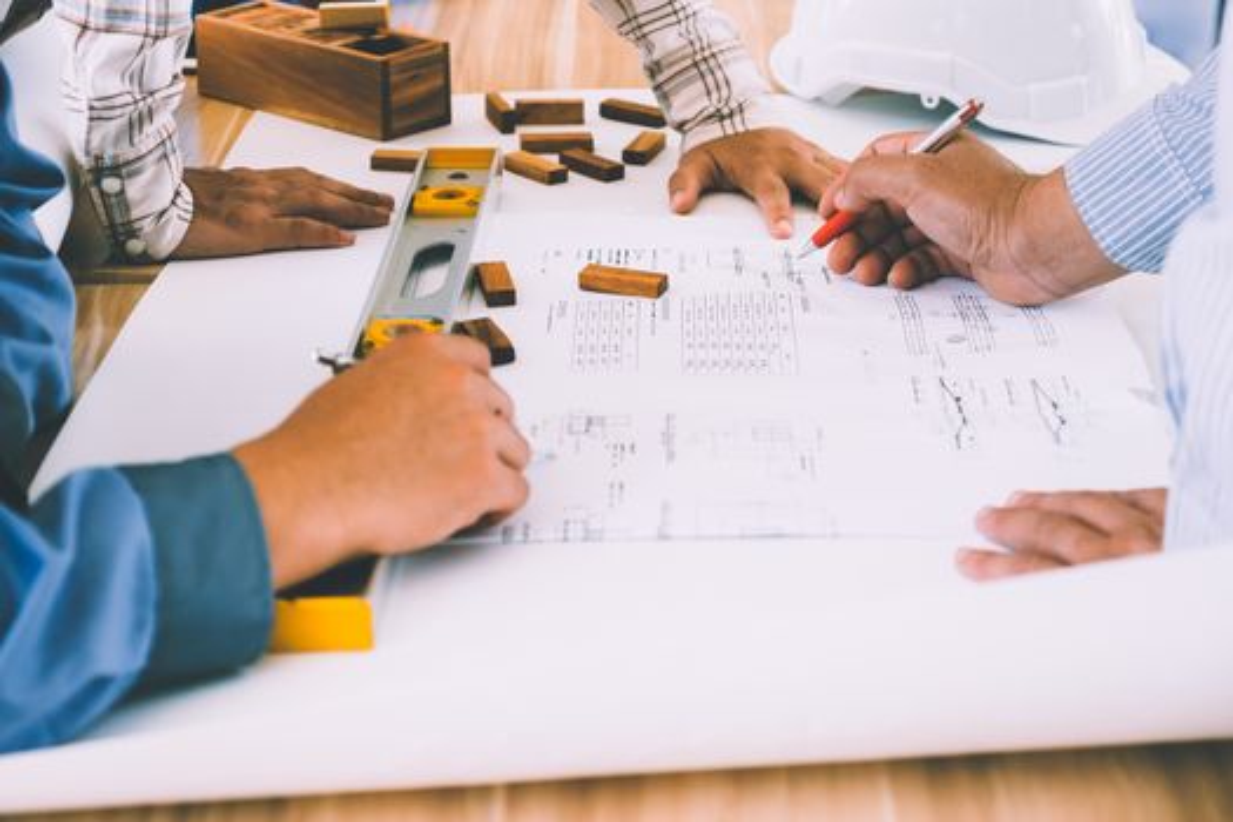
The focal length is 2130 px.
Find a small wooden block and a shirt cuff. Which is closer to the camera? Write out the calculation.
Small wooden block: at (623, 280), depth ≈ 121.0 cm
Shirt cuff: at (205, 567), depth ≈ 92.3 cm
Comparison: 92.3 < 121.0
Closer: shirt cuff
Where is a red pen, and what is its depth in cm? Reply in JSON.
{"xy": [921, 149], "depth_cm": 130.7}
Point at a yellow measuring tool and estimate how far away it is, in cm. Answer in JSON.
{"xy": [388, 318], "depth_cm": 116.5}
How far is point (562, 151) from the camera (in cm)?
145.5
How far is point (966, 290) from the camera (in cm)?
124.0
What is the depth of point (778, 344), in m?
1.16
